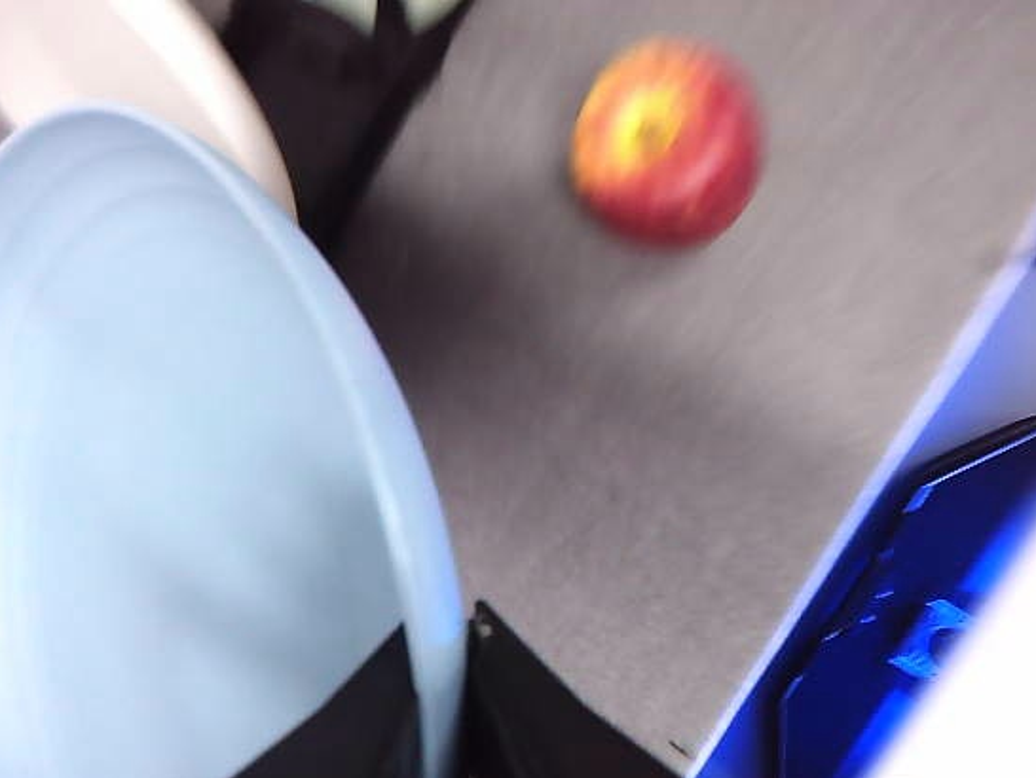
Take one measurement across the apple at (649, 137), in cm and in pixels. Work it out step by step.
Actual size ~ 7.0 cm
Edge pixels: (574, 122), (759, 159)
Size in the image = sqrt((759 - 574)**2 + (159 - 122)**2) = 189 px
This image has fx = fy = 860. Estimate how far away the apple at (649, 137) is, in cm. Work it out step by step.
Depth = focal length * actual size / size in the image = 860 * 7.0 / 189 = 31.9 cm
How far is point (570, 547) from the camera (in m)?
0.365
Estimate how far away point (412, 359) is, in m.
0.400
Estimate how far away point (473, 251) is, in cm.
39.8
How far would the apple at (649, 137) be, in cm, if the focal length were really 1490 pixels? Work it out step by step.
Depth = focal length * actual size / size in the image = 1490 * 7.0 / 189 = 55.2 cm
